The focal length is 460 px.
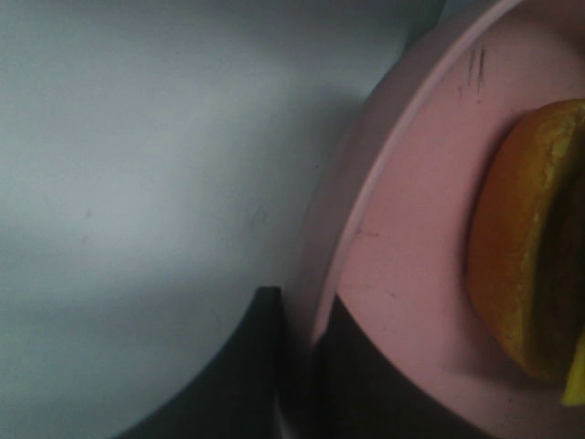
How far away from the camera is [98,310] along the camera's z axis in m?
0.194

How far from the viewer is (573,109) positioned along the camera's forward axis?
0.515 ft

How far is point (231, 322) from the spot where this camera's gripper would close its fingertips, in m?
0.123

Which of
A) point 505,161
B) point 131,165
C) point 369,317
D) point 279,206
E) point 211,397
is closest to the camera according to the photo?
point 211,397

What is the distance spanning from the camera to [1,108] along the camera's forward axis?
6.40 inches

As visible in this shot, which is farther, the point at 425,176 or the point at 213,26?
the point at 213,26

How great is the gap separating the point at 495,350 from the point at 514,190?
6.1cm

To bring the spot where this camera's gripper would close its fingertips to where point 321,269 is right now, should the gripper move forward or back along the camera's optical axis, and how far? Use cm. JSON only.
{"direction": "back", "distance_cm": 2.4}

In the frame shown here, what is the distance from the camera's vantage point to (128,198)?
0.194m

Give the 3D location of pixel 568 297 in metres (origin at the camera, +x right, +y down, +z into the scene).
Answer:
(0.090, 0.031, 0.151)

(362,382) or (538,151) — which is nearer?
(362,382)

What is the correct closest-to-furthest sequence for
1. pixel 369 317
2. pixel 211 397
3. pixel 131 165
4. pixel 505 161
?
pixel 211 397 < pixel 369 317 < pixel 505 161 < pixel 131 165

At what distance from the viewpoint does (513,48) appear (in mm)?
149

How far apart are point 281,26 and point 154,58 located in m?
0.068

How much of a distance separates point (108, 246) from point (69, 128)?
0.050 meters

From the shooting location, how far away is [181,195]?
0.208m

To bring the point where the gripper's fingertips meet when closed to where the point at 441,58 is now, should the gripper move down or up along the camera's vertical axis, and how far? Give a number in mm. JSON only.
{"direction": "up", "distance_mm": 62}

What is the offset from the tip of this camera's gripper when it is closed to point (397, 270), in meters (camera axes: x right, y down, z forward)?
(0.034, -0.009, 0.028)

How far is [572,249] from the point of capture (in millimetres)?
151

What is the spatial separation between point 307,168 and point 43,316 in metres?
0.142

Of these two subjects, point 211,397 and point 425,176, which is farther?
point 425,176

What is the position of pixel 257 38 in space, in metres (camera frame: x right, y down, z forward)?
(-0.017, -0.078, 0.220)

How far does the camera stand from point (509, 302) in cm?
15.2

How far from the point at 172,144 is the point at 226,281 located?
7.3 centimetres

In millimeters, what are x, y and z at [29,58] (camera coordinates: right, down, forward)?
(-94, -52, 165)

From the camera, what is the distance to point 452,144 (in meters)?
0.154

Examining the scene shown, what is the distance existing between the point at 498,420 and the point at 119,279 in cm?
16.0
